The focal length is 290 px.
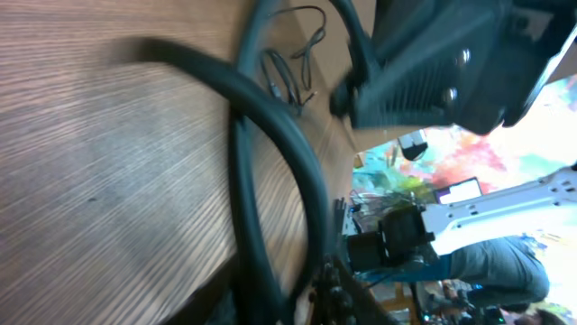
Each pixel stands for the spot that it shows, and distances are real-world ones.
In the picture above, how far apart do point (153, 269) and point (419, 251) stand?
0.360 meters

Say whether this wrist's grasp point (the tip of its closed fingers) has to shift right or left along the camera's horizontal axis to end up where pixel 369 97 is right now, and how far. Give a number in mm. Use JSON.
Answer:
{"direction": "right", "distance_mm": 38}

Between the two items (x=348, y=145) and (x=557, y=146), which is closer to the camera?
(x=348, y=145)

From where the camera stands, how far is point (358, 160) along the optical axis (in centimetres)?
97.9

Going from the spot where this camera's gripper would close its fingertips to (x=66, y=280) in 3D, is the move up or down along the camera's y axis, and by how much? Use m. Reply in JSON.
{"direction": "down", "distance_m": 0.033}

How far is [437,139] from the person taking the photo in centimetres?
216.2

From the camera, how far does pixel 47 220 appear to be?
0.546ft

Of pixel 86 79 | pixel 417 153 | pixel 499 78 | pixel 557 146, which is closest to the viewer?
pixel 499 78

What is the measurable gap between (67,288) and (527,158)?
259.3 centimetres

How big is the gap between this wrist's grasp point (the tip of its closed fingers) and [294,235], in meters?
0.330

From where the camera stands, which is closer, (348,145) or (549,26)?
(549,26)

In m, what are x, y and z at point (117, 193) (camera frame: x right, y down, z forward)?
(-0.123, 0.022, 0.208)

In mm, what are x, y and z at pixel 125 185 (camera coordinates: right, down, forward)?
(-121, 16, 216)

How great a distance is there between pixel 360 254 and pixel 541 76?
38.1 centimetres

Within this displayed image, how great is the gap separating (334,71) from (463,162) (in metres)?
1.761

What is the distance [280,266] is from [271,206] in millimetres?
78

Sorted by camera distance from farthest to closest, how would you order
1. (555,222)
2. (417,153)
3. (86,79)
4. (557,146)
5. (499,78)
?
(557,146)
(417,153)
(555,222)
(86,79)
(499,78)

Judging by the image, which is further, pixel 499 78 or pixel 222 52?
pixel 222 52

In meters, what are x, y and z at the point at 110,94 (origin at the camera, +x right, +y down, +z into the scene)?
(-0.141, -0.055, 0.229)

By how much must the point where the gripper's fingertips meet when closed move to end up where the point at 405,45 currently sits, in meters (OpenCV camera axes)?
(0.054, -0.088, 0.039)

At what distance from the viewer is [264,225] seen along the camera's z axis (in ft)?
1.185

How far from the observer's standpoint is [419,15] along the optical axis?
136 mm

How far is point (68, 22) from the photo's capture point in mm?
218

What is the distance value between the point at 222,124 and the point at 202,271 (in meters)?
0.170

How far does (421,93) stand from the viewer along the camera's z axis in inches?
5.87

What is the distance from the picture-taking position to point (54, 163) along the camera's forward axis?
0.179 metres

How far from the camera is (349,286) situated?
70 millimetres
